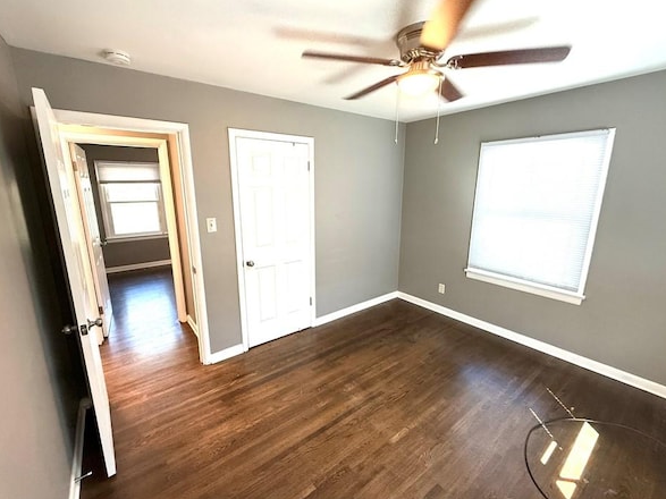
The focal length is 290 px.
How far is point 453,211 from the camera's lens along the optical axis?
3.42 metres

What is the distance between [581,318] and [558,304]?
186mm

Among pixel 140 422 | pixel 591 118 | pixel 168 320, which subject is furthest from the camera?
pixel 168 320

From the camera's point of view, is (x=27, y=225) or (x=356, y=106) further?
(x=356, y=106)

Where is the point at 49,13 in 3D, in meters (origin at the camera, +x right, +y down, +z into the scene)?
(-1.30, -1.08, 1.29)

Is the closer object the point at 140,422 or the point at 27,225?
the point at 27,225

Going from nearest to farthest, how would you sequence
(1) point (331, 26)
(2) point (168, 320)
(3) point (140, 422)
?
1. (1) point (331, 26)
2. (3) point (140, 422)
3. (2) point (168, 320)

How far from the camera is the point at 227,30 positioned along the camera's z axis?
1482mm

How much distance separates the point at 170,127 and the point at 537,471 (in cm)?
325

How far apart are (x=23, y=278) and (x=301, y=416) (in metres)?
1.78

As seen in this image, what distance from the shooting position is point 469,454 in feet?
5.92

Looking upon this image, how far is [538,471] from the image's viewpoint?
5.59 ft

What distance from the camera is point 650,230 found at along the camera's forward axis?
223cm

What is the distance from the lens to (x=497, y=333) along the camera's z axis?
126 inches

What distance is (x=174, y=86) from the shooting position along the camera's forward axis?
210cm

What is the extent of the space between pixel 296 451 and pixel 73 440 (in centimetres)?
135

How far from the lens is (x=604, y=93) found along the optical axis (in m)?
2.30

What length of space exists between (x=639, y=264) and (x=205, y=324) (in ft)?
11.6

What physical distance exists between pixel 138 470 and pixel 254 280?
1559mm

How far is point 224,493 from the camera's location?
1.54m

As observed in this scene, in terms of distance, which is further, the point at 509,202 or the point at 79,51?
the point at 509,202

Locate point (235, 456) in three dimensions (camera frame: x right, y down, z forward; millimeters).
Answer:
(-594, 1255, 1752)

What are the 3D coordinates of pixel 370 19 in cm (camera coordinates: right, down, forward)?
(18, -112, 140)
